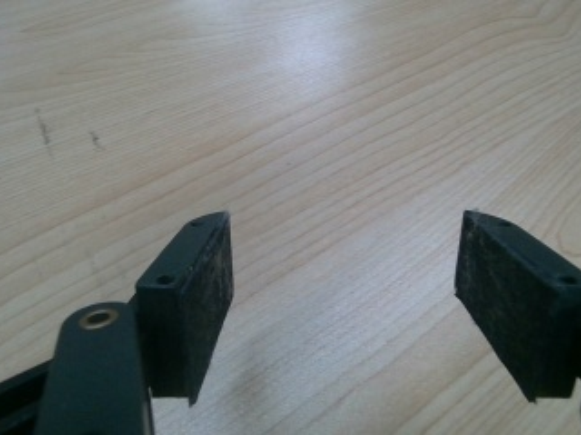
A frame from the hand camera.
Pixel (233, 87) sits 22.0 centimeters from the camera.
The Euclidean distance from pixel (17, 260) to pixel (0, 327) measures 2.8 centimeters.
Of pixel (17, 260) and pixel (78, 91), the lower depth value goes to pixel (17, 260).
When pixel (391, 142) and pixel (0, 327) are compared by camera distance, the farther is pixel (391, 142).
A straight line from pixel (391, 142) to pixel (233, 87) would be 9.2 centimeters long.
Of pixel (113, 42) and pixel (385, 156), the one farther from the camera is pixel (113, 42).
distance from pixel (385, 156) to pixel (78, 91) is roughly 17.0 centimeters
